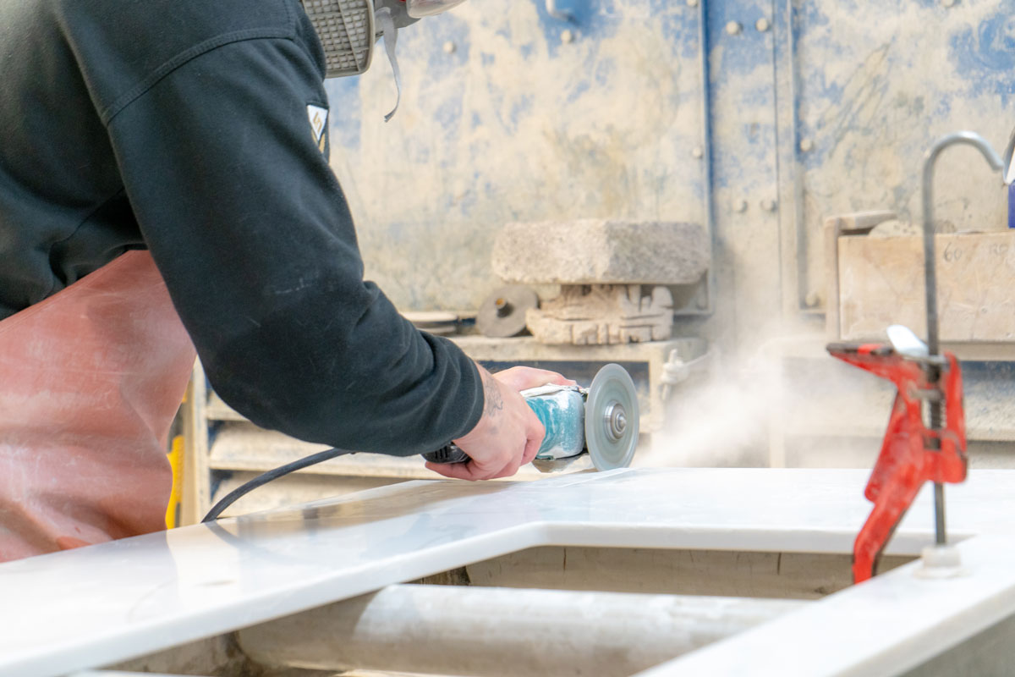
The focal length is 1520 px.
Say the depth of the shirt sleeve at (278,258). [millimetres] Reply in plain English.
Along the camera's viewing axis, the shirt sleeve at (278,258) is 1536 mm out.

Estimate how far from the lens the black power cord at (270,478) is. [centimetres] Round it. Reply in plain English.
Along the camera's viewing axis, the black power cord at (270,478) is 203 cm out.

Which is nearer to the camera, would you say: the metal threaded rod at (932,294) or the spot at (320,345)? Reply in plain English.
The nearer to the camera, of the metal threaded rod at (932,294) and the spot at (320,345), is the metal threaded rod at (932,294).

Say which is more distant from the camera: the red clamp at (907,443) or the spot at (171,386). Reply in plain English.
Comparing the spot at (171,386) and the red clamp at (907,443), the more distant object is the spot at (171,386).

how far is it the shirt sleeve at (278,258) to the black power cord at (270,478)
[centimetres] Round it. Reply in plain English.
Going straight from the shirt sleeve at (278,258) to the black power cord at (270,478) covers 57 cm.

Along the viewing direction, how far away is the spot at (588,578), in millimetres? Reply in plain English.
From the viewpoint of this photo, the spot at (588,578) is 1785 mm away.

